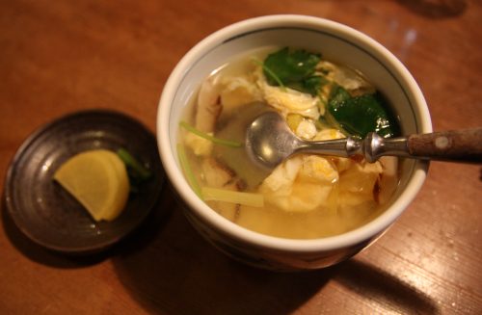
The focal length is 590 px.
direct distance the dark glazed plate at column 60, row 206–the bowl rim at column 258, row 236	133 mm
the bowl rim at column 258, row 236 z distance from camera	231 mm
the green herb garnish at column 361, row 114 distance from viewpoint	289 mm
